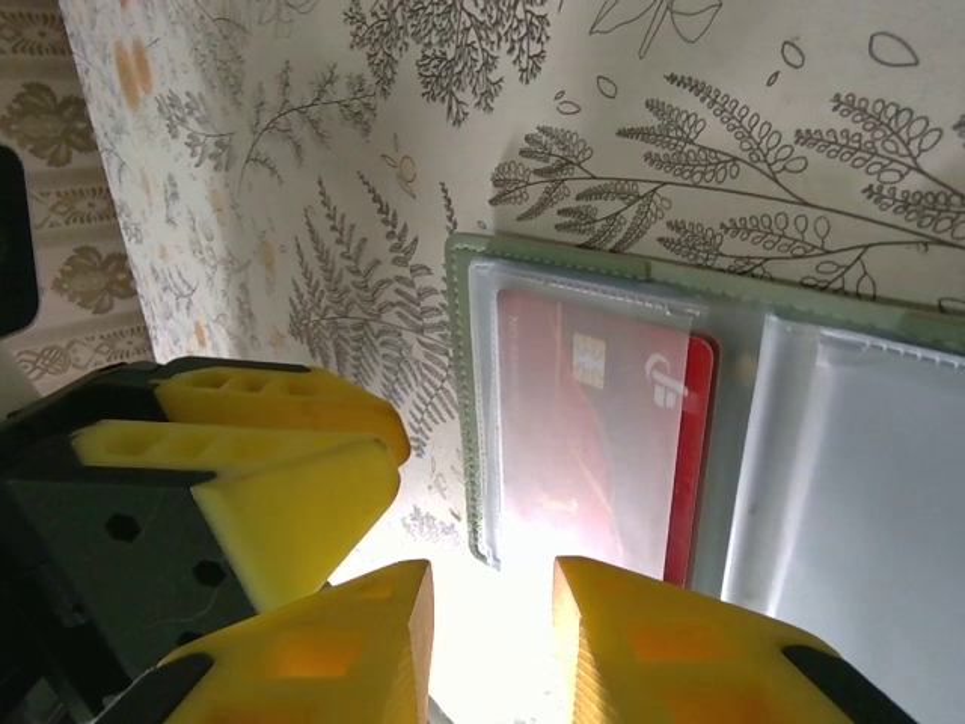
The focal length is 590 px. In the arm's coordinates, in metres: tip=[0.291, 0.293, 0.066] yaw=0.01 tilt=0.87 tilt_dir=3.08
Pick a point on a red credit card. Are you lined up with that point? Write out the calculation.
Red credit card: pixel (605, 391)
Spot straight below the gripper: (658, 481)
Offset right in the picture ≈ -0.014 m
Offset up in the picture ≈ 0.015 m
Picture right, in the arm's axes = (cos(yaw), sin(yaw)) = (cos(0.01), sin(0.01)) = (1.000, 0.010)
Picture up, in the arm's axes = (-sin(yaw), cos(yaw)) = (-0.010, 1.000)
Move = offset right · picture right + offset up · picture up = -0.014 · (1.000, 0.010) + 0.015 · (-0.010, 1.000) = (-0.014, 0.015) m
New position = tip + move = (0.291, 0.293) + (-0.014, 0.015) = (0.277, 0.308) m
Length of the move = √((-0.014)² + 0.015²) = 0.021 m
Lined up (within 0.02 m)? 0.021 ≥ 0.02, so no
